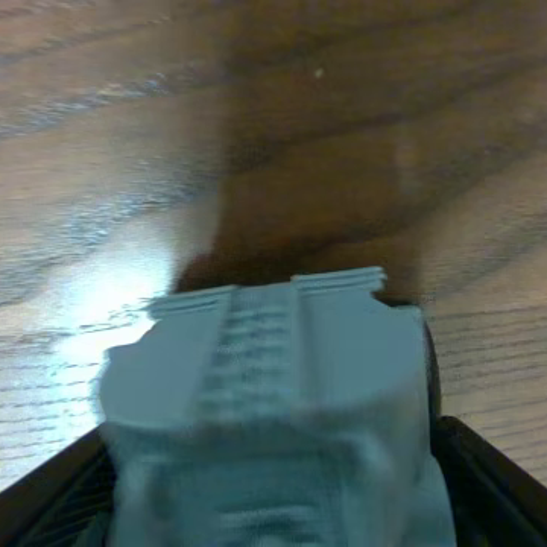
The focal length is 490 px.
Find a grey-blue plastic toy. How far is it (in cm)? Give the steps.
Location: (265, 395)
Opposite edges: (103, 423), (428, 406)
Apparent size = √((428 - 103)² + (423 - 406)²) = 325 px
Real size ≈ 4.6 cm
Depth = focal length · real size / apparent size = 490 · 4.6 / 325 = 6.9 cm
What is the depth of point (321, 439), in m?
0.065
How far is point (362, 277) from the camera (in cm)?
12.1
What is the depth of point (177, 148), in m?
0.112
